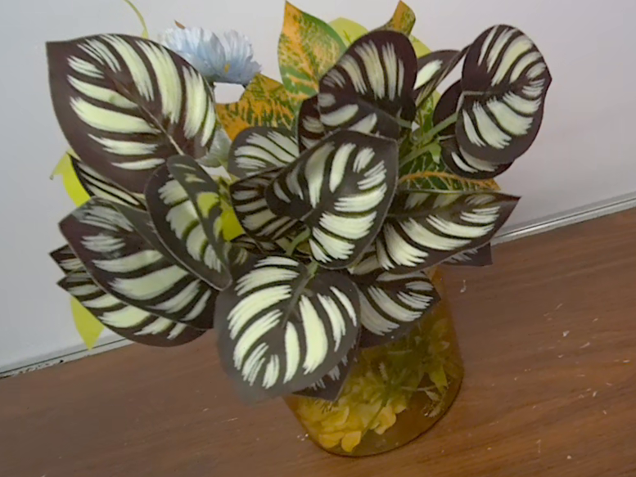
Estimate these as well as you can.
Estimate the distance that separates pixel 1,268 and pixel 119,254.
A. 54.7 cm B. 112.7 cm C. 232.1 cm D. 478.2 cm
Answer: A. 54.7 cm
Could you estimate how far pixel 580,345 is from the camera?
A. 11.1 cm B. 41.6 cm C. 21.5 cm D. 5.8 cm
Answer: B. 41.6 cm
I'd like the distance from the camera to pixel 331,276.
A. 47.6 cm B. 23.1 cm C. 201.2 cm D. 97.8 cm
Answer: B. 23.1 cm
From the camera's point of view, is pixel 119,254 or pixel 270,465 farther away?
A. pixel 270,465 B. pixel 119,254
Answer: A. pixel 270,465
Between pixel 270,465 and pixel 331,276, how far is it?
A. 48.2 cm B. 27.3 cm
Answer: B. 27.3 cm
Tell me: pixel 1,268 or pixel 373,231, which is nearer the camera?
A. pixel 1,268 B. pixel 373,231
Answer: B. pixel 373,231
